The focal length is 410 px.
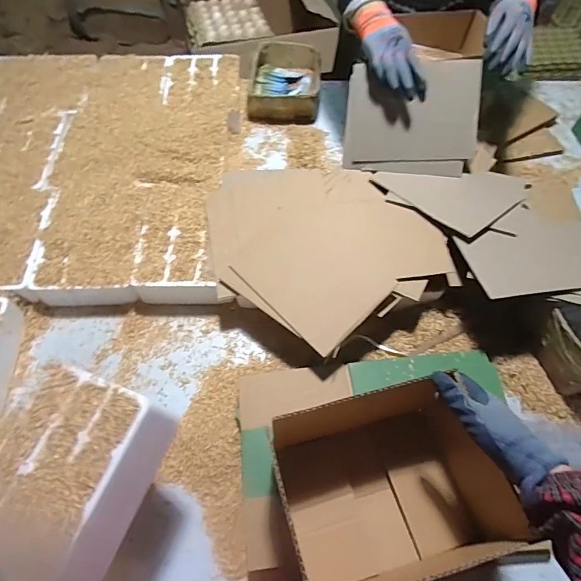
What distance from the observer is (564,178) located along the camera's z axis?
0.972 metres

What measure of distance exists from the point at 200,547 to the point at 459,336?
0.553 meters

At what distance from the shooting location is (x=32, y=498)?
17.21 inches

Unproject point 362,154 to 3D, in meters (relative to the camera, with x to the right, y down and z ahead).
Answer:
(0.148, -0.280, 0.842)

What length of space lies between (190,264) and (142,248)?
0.100m

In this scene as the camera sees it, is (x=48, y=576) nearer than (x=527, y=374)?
Yes

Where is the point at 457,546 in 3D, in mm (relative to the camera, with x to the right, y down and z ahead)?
(221, 338, 538)

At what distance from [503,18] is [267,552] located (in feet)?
3.264

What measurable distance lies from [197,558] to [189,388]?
25.4 cm

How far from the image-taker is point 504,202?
0.833 m

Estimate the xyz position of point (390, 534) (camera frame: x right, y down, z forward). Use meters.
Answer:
(0.139, 0.338, 0.565)

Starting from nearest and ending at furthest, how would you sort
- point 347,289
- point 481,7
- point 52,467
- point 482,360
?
point 52,467
point 482,360
point 347,289
point 481,7

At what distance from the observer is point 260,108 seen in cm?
102.1

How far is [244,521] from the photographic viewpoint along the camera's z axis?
59.6 cm

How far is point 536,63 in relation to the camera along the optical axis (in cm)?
187.7

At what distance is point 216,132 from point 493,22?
1.952 ft

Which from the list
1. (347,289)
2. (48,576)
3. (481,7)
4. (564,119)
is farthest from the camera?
(564,119)

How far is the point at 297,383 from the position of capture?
2.247 ft

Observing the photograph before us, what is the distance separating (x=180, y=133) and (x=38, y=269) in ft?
1.359

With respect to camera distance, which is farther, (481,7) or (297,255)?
(481,7)

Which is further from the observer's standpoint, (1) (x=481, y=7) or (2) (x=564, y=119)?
(2) (x=564, y=119)

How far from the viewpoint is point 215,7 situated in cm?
155.7

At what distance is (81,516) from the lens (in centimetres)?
40.8
